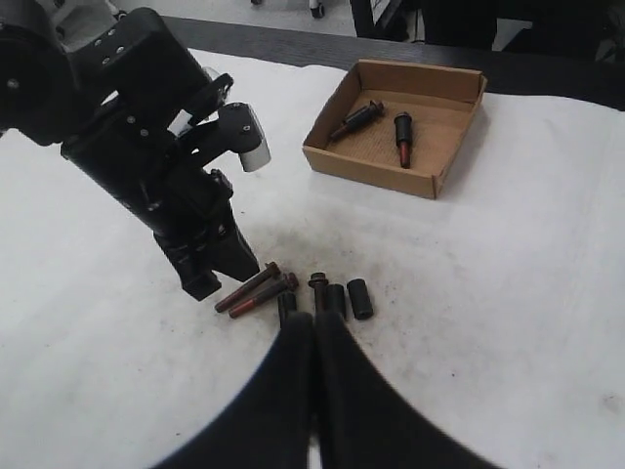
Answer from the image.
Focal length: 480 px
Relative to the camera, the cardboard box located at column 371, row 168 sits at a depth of 49.7 centimetres.
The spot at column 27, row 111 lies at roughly 28.9 centimetres from the camera.
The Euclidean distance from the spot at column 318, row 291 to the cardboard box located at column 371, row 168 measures 14.0 centimetres.
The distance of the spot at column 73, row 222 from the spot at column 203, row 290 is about 29.5 centimetres.
